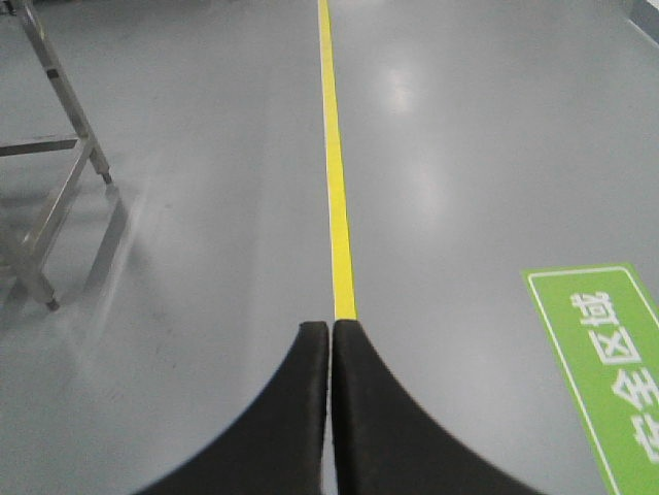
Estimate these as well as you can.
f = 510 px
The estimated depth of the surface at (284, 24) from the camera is 2.7 m.
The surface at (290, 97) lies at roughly 1.9 m from the camera.
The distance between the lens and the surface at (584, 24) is 2.4 m.
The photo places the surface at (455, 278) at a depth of 1.4 m.
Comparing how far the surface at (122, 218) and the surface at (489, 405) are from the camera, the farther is the surface at (122, 218).
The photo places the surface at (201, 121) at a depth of 1.8 m.
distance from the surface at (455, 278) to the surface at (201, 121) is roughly 1.1 m
